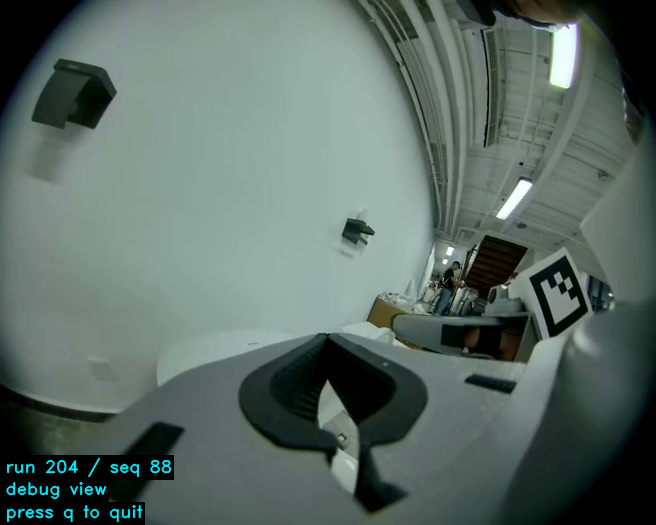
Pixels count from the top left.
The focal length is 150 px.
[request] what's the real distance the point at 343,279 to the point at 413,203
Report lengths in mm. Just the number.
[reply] 1344
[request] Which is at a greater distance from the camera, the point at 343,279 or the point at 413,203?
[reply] point at 413,203
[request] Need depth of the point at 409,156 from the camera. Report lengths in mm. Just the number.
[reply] 1192
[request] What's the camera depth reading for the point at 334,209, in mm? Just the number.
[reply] 692
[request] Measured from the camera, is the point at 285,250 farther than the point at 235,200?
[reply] Yep
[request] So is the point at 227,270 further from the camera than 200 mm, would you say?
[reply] Yep
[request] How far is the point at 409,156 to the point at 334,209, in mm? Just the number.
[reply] 1155
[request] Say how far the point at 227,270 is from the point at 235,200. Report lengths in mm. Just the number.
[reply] 209
